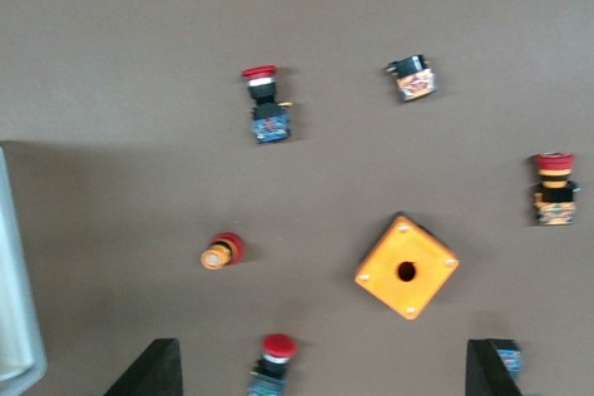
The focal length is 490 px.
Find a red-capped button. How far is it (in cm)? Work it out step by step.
Pixel: (278, 346)
Edge pixels: (262, 345), (296, 345)
Size in the image = 296 - 262 = 34 px
Actual size: about 3.8 cm
Distance = focal length * actual size / size in the image = 490 * 3.8 / 34 = 54.8 cm
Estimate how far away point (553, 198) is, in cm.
50.6
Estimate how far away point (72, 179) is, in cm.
55.2
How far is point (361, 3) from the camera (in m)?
0.511
